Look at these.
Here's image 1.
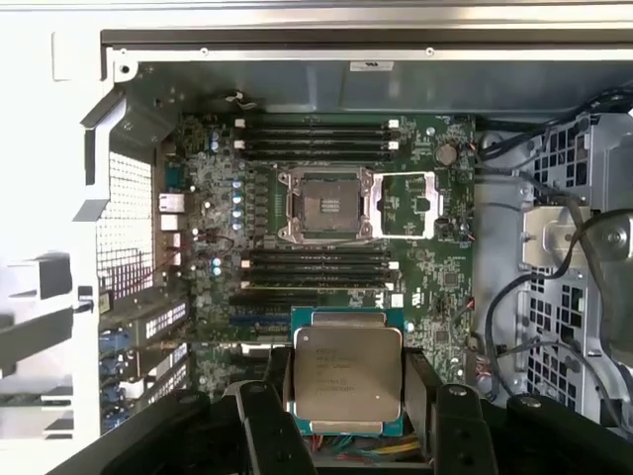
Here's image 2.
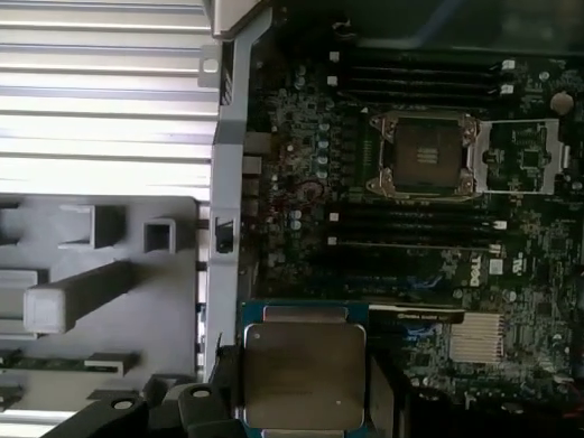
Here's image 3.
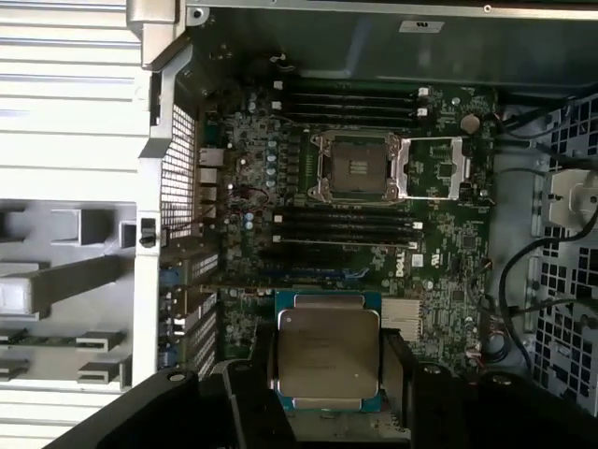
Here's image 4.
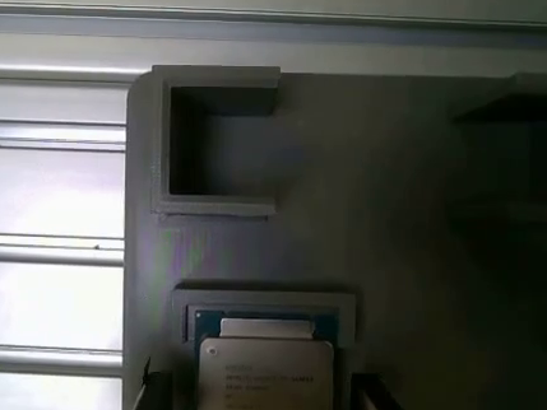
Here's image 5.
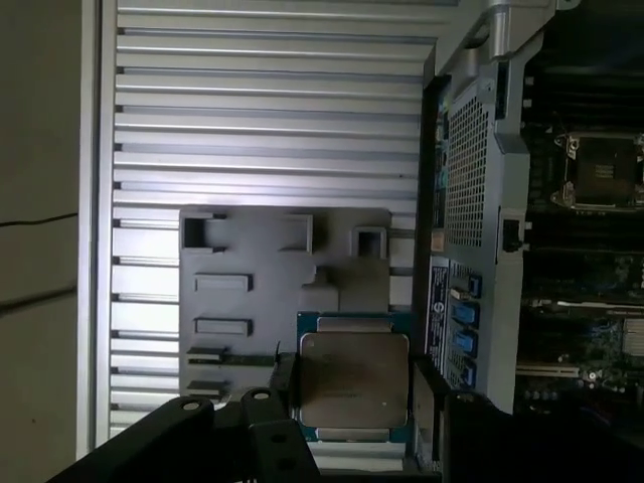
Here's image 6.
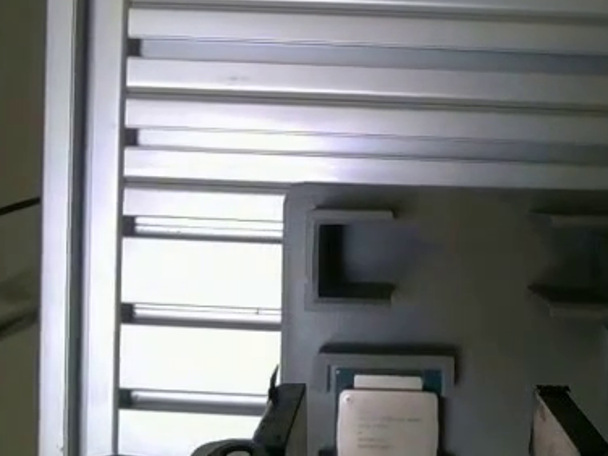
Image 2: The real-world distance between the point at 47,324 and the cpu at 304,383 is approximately 19 cm.
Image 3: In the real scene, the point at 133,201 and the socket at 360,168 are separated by 25 cm, point to point.
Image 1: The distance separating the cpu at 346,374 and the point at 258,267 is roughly 24 cm.
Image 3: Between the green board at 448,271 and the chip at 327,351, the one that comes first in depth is the chip.
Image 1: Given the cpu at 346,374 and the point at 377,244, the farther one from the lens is the point at 377,244.
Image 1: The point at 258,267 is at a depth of 39 cm.
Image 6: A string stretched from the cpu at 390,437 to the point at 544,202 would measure 12 cm.
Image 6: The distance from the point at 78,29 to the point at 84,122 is 4 cm.
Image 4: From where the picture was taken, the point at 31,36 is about 17 cm away.
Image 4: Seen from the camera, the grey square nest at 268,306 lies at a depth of 16 cm.
